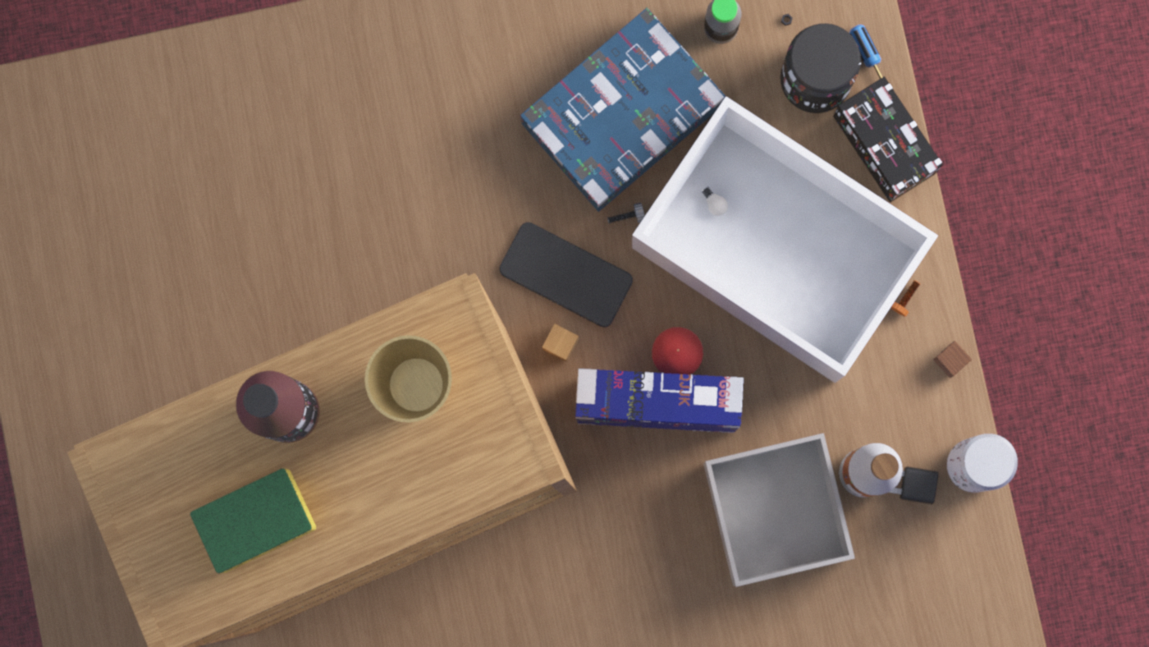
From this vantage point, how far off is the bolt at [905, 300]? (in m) About 2.76 meters.
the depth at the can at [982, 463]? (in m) About 2.63 meters.
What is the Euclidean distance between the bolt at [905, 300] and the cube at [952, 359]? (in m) About 0.09 meters.
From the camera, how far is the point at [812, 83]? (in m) About 2.67 meters.
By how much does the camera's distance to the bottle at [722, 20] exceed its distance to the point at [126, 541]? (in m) About 0.52 meters.
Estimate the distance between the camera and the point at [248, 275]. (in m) About 2.79 meters.
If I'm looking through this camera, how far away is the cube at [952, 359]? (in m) About 2.73 meters.
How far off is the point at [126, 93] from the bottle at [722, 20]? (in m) About 0.75 meters.
